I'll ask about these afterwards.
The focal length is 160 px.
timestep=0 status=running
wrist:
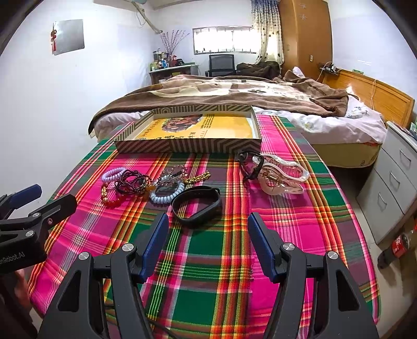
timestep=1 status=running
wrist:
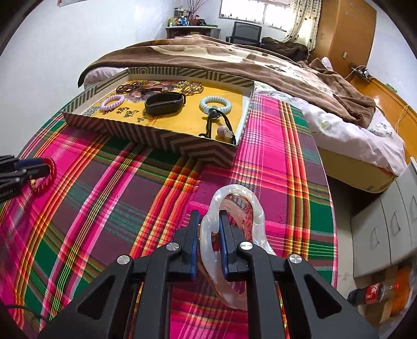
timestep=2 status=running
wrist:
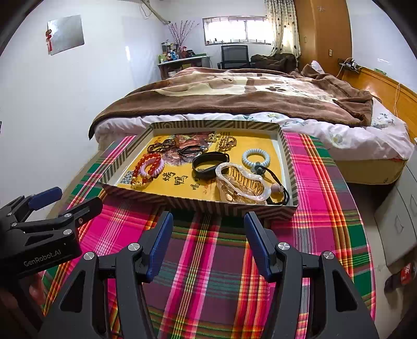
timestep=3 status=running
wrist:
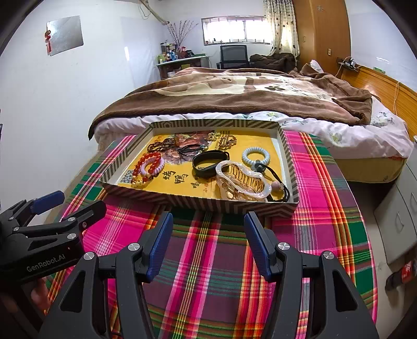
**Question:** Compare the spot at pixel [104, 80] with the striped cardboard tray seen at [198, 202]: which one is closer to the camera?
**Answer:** the striped cardboard tray seen at [198, 202]

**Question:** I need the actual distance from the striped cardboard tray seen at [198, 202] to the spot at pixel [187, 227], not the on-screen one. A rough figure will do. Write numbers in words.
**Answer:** four centimetres

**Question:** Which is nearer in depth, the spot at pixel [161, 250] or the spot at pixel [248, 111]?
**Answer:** the spot at pixel [161, 250]

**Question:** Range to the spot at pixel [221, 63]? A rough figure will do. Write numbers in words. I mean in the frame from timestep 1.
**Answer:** sixty-one centimetres

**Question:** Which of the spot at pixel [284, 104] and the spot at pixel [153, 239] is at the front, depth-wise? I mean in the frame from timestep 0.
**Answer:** the spot at pixel [153, 239]

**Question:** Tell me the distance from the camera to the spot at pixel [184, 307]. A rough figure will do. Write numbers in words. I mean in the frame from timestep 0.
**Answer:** eleven centimetres

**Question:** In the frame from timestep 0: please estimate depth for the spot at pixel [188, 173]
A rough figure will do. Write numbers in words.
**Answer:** twenty-seven centimetres

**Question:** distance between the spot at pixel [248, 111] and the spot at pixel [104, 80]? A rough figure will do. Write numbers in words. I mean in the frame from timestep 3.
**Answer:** one hundred fifty-five centimetres

